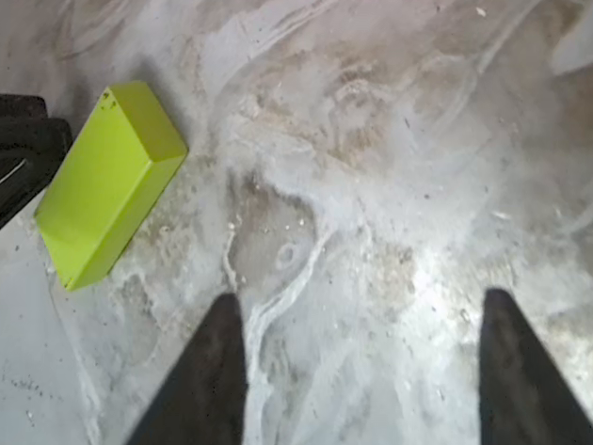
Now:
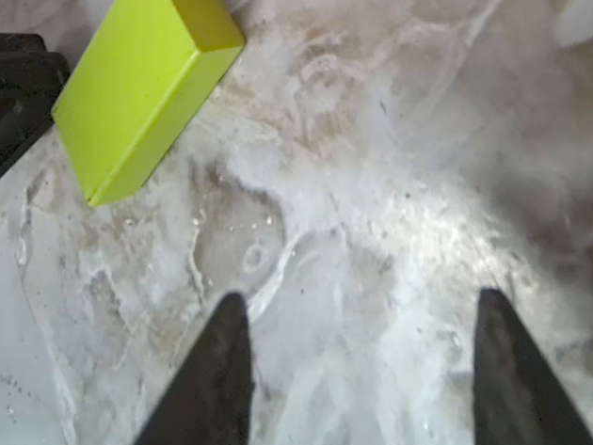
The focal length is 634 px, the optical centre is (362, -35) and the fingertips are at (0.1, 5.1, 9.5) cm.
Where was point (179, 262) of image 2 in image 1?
[213, 262]
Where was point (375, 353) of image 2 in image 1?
[395, 332]
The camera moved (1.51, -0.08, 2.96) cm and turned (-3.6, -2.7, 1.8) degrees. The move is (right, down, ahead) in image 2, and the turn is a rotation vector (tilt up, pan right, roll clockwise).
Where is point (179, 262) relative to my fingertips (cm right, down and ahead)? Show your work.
In image 1: (213, 262)
Lens distortion: small
Without the rotation = (213, 262) rotated by (3.6, 2.7, -1.8) degrees = (256, 216)
Parallax in x = 256 − 179 = 77 px
Pixels from centre = 256 − 362 = -106 px
Depth = (focal length × move right − pixels from centre × move ahead) / parallax = (634 × 1.51 − (-106) × 2.96) / 77 = (957.34 − (-313.76)) / 77 = 1271.1 / 77 = 16.5 cm
Right of the camera ≈ -4.8 cm
Down from the camera ≈ 7.2 cm
From the fingertips = (right, down, depth) − fingertips = (-4.8, 7.2, 16.5) − (0.1, 5.1, 9.5) = (-4.9, 2.1, 7.0) cm
Between the fingers? no
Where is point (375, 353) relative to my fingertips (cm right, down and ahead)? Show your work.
In image 1: (395, 332)
Lens distortion: small
Without the rotation = (395, 332) rotated by (3.6, 2.7, -1.8) degrees = (434, 280)
Parallax in y = 280 − 353 = -73 px
Pixels from centre = 280 − (-35) = 315 px
Depth = (focal length × move down − pixels from centre × move ahead) / parallax = (634 × (-0.08) − 315 × 2.96) / (-73) = (-50.72 − 932.4) / (-73) = -983.12 / (-73) = 13.5 cm
Right of the camera ≈ 0.3 cm
Down from the camera ≈ 7.7 cm
From the fingertips = (right, down, depth) − fingertips = (0.3, 7.7, 13.5) − (0.1, 5.1, 9.5) = (0.2, 2.6, 4.0) cm
Between the fingers? no
